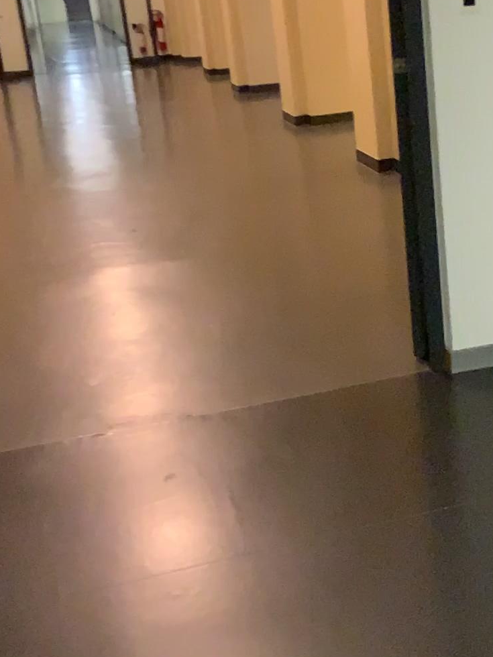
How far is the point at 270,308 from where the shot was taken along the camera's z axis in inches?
184

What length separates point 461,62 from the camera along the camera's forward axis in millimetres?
3458

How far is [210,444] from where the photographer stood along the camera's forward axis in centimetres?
348

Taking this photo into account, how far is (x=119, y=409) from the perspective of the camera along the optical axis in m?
3.83

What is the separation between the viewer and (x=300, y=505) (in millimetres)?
3018

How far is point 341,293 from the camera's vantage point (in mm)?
4734

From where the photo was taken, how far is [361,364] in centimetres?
397

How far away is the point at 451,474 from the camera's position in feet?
10.1

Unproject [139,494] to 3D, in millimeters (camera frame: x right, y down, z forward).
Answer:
(-308, 482, 3194)

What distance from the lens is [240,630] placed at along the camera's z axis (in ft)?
8.18
